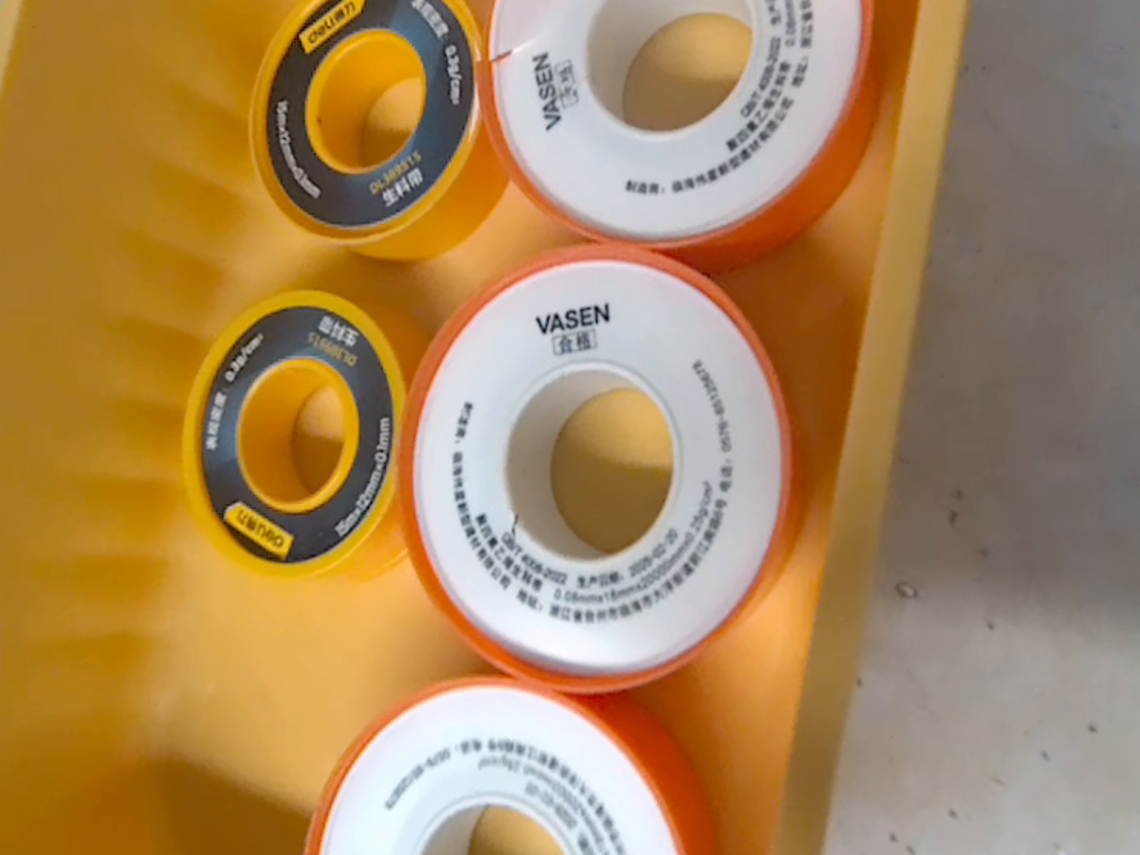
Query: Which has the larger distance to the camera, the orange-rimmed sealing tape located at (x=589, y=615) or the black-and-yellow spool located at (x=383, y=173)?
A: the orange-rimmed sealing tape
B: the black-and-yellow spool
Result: B
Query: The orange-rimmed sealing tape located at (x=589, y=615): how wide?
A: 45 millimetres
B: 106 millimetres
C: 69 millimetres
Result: C
